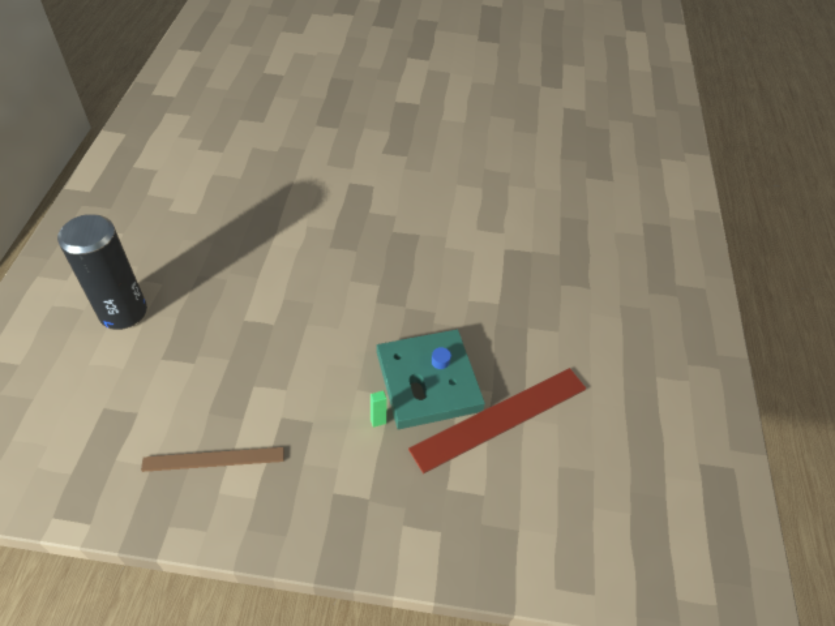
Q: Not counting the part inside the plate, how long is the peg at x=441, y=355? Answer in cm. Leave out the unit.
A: 1.2
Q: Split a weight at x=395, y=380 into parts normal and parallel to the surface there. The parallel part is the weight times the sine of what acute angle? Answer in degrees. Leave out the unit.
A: 1
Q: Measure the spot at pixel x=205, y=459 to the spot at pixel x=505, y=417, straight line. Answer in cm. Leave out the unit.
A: 30.5
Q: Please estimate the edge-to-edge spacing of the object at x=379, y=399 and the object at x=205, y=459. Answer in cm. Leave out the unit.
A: 9.2
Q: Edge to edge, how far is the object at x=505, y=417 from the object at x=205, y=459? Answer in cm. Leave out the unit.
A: 12.5
